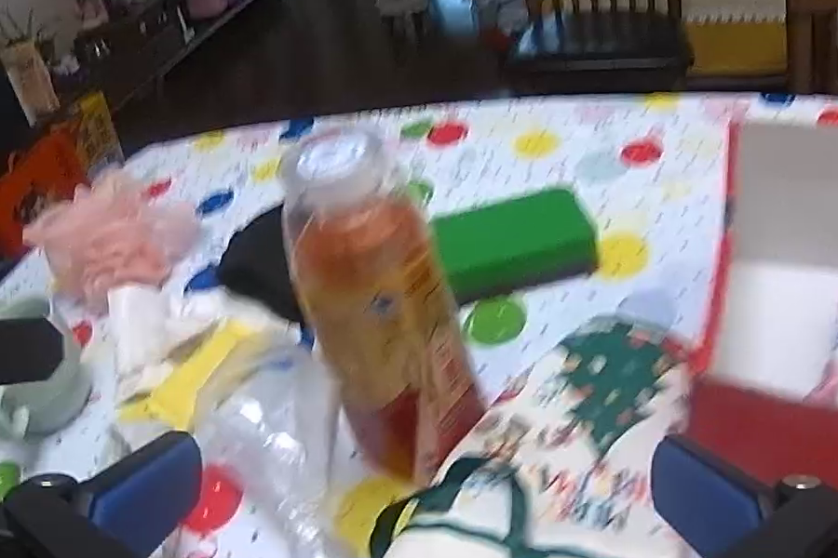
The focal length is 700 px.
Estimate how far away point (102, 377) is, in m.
0.483
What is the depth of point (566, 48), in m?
1.579
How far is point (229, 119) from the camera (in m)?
2.784
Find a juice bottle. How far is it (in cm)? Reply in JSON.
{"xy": [375, 296], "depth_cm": 28.1}
